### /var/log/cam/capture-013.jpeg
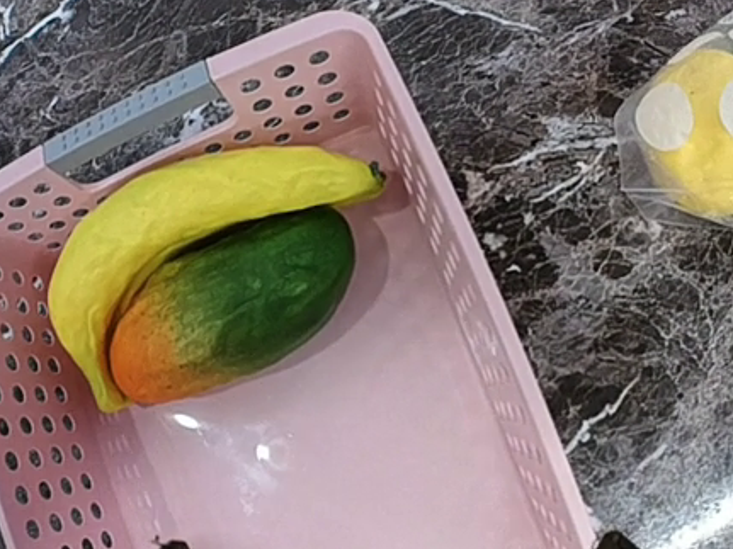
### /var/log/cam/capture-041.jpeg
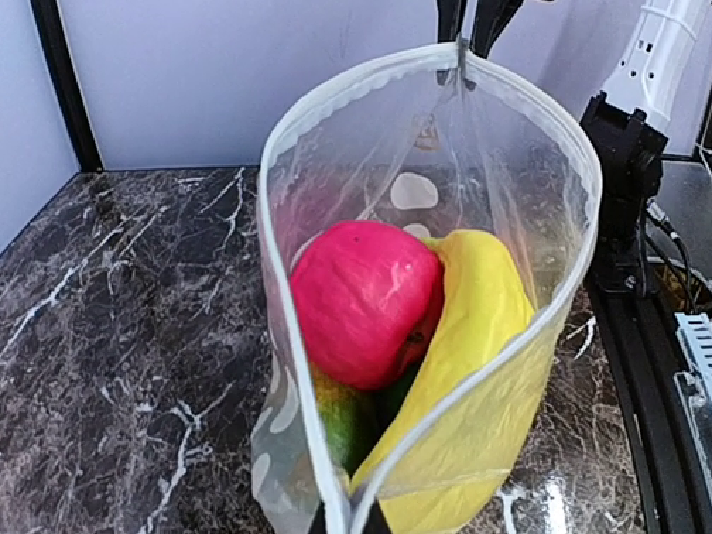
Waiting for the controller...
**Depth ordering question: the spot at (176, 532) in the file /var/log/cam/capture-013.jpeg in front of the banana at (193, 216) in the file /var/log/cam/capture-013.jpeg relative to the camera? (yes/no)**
no

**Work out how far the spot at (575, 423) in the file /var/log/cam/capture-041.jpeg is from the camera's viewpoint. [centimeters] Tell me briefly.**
Maybe 32.8 centimeters.

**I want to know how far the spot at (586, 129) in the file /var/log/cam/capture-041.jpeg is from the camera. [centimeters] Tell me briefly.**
About 41.1 centimeters from the camera.

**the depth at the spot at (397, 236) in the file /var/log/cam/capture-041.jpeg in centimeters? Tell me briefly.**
Roughly 20.2 centimeters.

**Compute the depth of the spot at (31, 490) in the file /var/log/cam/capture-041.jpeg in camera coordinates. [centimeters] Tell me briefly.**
Depth: 29.0 centimeters.

